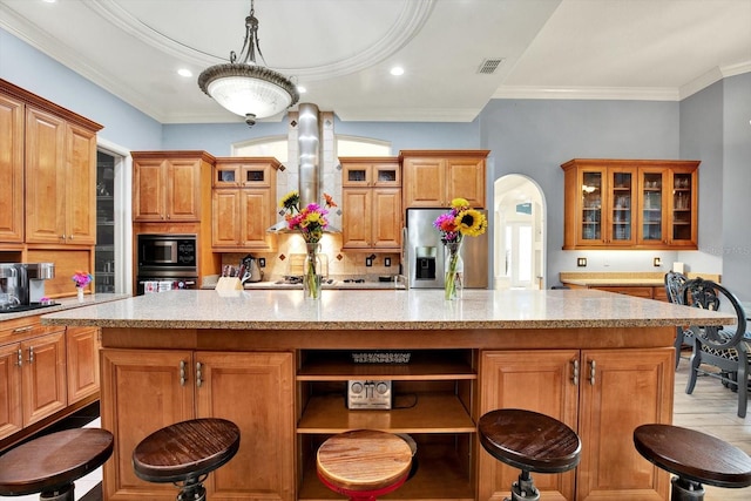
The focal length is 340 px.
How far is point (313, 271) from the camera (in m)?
2.129
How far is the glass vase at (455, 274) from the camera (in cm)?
208.2
